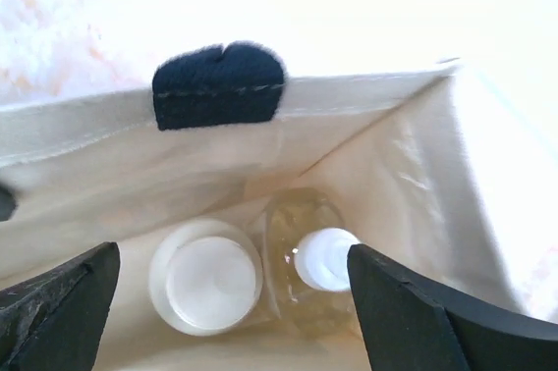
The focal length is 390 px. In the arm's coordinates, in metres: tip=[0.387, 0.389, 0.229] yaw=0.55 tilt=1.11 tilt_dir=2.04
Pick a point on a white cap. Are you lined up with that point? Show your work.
White cap: pixel (320, 259)
Going straight down, the gripper lands at: (218, 258)
Offset right in the picture ~ 0.043 m
Offset up in the picture ~ -0.003 m
Picture right, in the arm's axes = (cos(yaw), sin(yaw)) = (cos(0.55), sin(0.55)) = (0.853, 0.523)
Picture up, in the arm's axes = (-sin(yaw), cos(yaw)) = (-0.523, 0.853)
Move = offset right * picture right + offset up * picture up = 0.043 * (0.853, 0.523) + (-0.003) * (-0.523, 0.853) = (0.038, 0.020) m
Goal = tip + move = (0.387, 0.389) + (0.038, 0.020) = (0.425, 0.409) m
Distance to move = sqrt(0.038**2 + 0.020**2) = 0.043 m
Lined up (within 0.02 m)? 0.043 >= 0.02, so no
